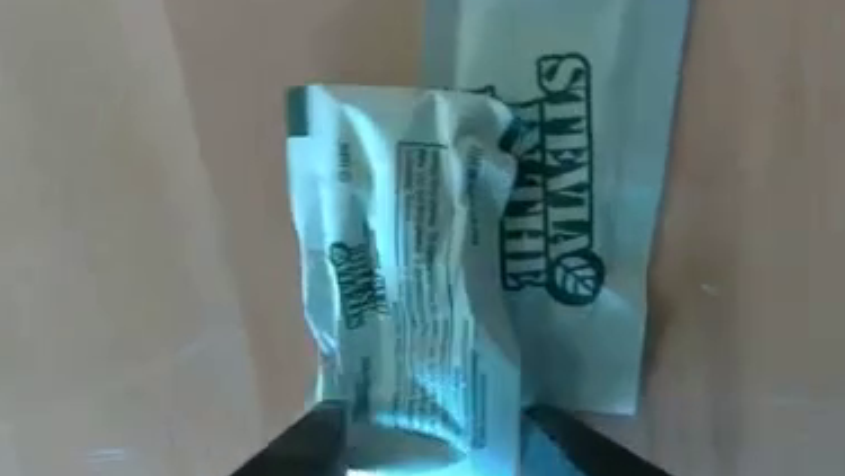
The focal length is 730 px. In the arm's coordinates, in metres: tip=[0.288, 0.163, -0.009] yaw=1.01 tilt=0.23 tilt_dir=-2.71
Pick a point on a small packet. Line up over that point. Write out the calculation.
Small packet: pixel (399, 165)
Where the gripper would land: (448, 446)
Gap right in the image ~ -0.004 m
Gap up in the image ~ 0.041 m
Image right, in the arm's axes = (cos(yaw), sin(yaw)) = (cos(1.01), sin(1.01)) = (0.532, 0.847)
Image up, in the arm's axes = (-sin(yaw), cos(yaw)) = (-0.847, 0.532)
Move = gap right * image right + gap up * image up = -0.004 * (0.532, 0.847) + 0.041 * (-0.847, 0.532) = (-0.037, 0.018) m
Goal = tip + move = (0.288, 0.163) + (-0.037, 0.018) = (0.251, 0.181) m
Distance to move = sqrt((-0.037)**2 + 0.018**2) = 0.041 m
Lined up already (within 0.02 m)? 0.041 >= 0.02, so no
